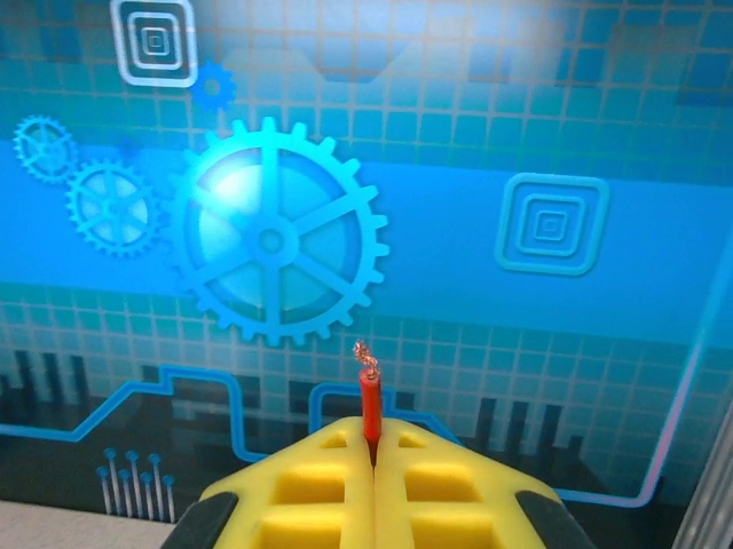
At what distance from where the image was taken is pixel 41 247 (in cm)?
59.1

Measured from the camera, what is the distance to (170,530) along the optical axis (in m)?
0.714

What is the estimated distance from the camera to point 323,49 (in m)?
0.472

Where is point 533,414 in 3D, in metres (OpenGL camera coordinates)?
(0.220, -0.181, -0.595)

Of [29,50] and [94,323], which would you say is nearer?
[29,50]

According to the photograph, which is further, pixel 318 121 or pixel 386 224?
pixel 386 224

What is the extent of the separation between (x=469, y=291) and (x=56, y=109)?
0.536m

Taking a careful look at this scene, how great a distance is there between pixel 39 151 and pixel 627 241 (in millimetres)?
707

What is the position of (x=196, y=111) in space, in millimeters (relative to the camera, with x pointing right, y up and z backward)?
(-196, 191, -508)

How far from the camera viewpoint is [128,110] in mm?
515

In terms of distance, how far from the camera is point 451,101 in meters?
0.476

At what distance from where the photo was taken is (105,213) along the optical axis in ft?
1.852

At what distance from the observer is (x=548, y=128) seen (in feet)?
1.553

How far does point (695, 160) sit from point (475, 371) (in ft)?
1.114

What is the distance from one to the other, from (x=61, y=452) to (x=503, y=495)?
0.852 m

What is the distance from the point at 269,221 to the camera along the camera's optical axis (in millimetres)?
547

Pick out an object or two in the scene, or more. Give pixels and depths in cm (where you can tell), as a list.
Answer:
- red cable (369,400)
- blue gear-patterned back wall (275,240): 55.5 cm

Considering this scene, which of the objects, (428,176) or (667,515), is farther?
(667,515)
